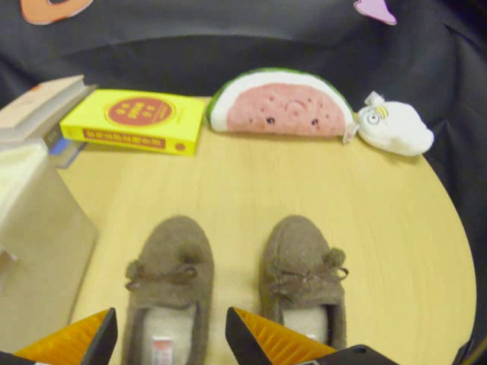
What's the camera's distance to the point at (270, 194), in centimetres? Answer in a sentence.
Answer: The z-distance from the camera to the point at (270, 194) is 39.0 cm.
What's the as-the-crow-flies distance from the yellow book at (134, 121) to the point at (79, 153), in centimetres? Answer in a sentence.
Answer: Measured in 3D, the distance from the yellow book at (134, 121) to the point at (79, 153) is 14.0 cm.
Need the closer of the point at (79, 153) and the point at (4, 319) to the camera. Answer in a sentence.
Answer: Weighing the point at (79, 153) against the point at (4, 319) for camera distance, the nearer is the point at (4, 319).
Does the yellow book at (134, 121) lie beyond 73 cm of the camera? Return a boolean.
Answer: False
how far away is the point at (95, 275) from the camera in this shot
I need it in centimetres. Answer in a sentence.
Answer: The point at (95, 275) has a depth from the camera of 23.9 cm.
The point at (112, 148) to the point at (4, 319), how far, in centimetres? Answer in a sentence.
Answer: The real-world distance between the point at (112, 148) and the point at (4, 319) is approximately 40.7 cm.
